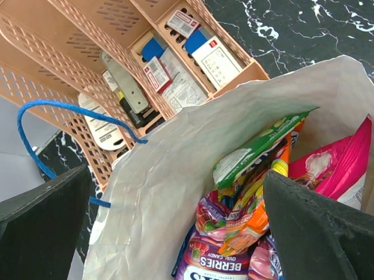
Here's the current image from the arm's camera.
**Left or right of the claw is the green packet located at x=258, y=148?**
Right.

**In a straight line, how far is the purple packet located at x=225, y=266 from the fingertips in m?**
Approx. 0.267 meters.

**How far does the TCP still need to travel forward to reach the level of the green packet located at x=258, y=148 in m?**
Approx. 0.117 meters.

